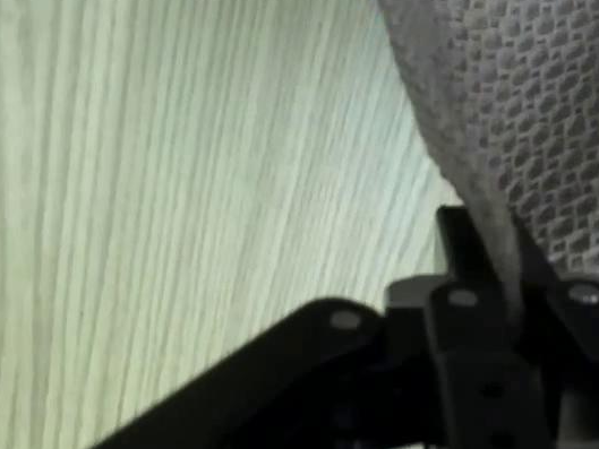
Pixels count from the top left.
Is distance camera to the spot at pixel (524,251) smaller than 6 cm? No.
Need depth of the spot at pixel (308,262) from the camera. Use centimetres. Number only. 30.4
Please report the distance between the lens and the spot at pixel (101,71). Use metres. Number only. 0.260
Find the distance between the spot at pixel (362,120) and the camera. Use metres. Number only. 0.284
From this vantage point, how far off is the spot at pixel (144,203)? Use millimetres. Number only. 281
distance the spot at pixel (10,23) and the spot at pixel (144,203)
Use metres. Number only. 0.071
